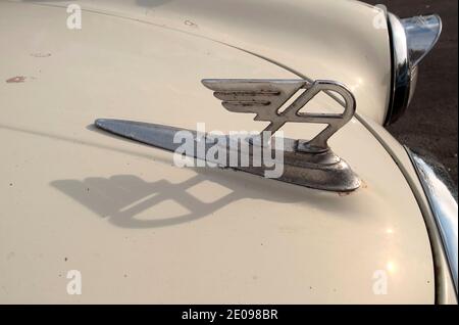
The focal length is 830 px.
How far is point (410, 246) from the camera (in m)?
0.65
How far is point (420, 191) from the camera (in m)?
0.70
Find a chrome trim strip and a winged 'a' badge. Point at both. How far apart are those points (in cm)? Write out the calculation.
Chrome trim strip: pixel (283, 153), depth ≈ 69.0 cm
Winged 'a' badge: pixel (277, 97), depth ≈ 66.1 cm
Offset across the image ≈ 4.5 cm
Depth offset = 69.0 - 66.1 = 2.9 cm
Distance = sqrt(offset across the image^2 + depth offset^2) = sqrt(4.5^2 + 2.9^2) = 5.4 cm
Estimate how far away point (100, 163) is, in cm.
67.9
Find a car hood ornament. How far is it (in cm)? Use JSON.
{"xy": [264, 107], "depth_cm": 67.2}
